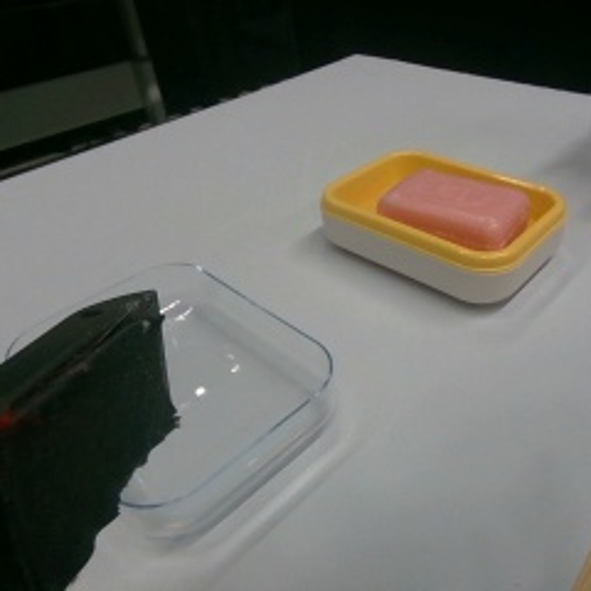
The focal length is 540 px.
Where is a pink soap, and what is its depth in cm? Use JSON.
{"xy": [469, 210], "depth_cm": 29.0}
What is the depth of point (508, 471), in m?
0.210
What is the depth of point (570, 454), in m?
0.215
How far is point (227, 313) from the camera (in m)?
0.290
